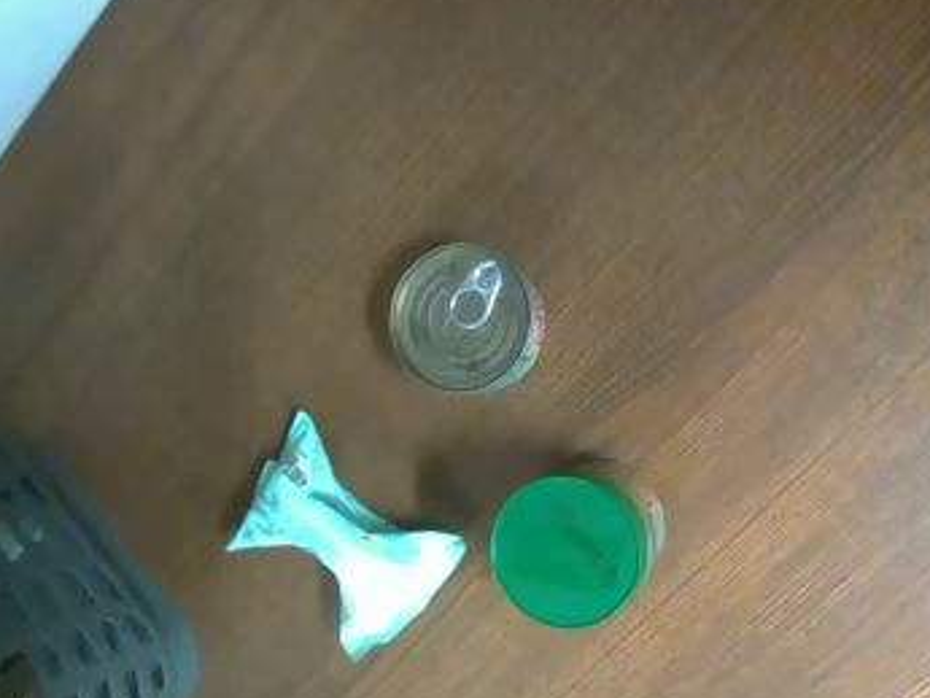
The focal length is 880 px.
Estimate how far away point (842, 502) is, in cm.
41.9
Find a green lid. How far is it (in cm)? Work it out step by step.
Location: (570, 526)
Edge pixels: (494, 552), (648, 552)
Apparent size = 648 - 494 = 154 px
Actual size ≈ 6.6 cm
Depth = focal length * actual size / apparent size = 880 * 6.6 / 154 = 37.7 cm
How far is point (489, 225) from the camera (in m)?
0.473
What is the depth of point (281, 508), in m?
0.459
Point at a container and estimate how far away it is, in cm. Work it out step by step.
Location: (467, 308)
Edge pixels: (393, 311), (543, 323)
Apparent size = sqrt((543 - 393)^2 + (323 - 311)^2) = 150 px
Actual size ≈ 7.9 cm
Depth = focal length * actual size / apparent size = 880 * 7.9 / 150 = 46.3 cm
